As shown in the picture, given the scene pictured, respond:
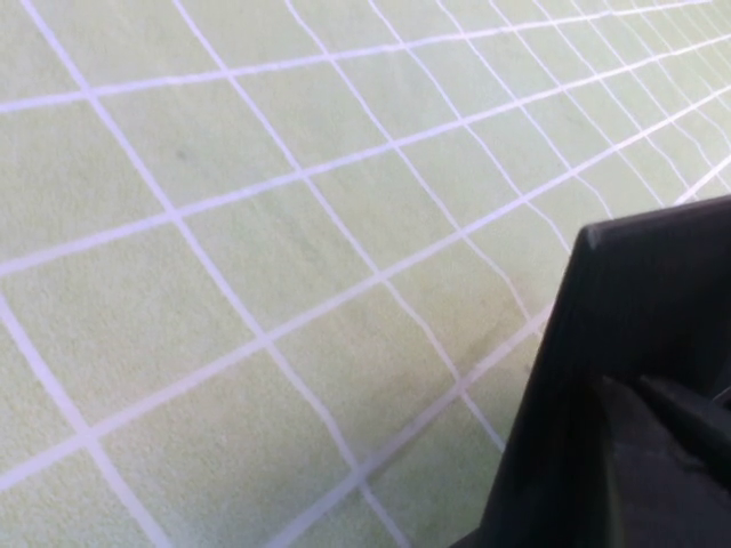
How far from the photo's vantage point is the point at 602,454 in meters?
0.08

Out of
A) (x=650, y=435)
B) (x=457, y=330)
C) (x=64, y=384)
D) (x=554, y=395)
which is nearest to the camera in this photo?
(x=650, y=435)

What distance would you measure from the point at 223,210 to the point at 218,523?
3.18 inches

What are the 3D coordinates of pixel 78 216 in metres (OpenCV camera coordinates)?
(-0.065, -0.015, 0.159)

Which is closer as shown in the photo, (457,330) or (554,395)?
(554,395)

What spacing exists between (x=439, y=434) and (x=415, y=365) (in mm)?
19

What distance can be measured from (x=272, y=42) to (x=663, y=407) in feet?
0.61

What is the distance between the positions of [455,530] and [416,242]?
0.290 feet

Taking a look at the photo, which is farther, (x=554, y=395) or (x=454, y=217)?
(x=454, y=217)

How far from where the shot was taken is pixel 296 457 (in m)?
0.15

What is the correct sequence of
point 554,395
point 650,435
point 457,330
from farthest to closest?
1. point 457,330
2. point 554,395
3. point 650,435

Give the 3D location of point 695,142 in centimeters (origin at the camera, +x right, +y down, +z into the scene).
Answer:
(19.2, -8.2, 40.1)

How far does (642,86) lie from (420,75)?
190 millimetres

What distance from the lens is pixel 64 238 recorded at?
0.504 ft

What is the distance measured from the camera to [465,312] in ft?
0.70

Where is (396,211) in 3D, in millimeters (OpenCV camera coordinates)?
(11, -23, 221)

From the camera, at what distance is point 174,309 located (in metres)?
0.16

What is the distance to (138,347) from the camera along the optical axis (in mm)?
149

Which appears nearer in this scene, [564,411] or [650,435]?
[650,435]

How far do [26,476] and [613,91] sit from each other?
0.35 meters

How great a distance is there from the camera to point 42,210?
0.507 feet

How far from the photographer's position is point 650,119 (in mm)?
382

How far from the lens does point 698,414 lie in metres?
0.09
